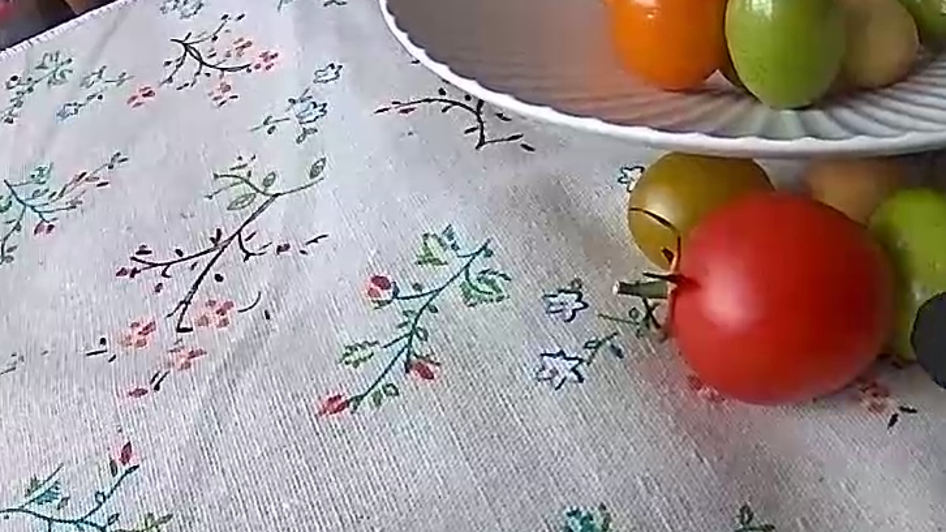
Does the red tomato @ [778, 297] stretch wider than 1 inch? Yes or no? yes
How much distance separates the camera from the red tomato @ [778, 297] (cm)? 16.5 centimeters
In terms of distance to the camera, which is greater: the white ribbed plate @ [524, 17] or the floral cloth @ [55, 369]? the white ribbed plate
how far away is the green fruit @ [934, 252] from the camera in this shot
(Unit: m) 0.172 meters
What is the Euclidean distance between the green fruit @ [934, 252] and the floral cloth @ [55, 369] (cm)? 19.4 centimeters
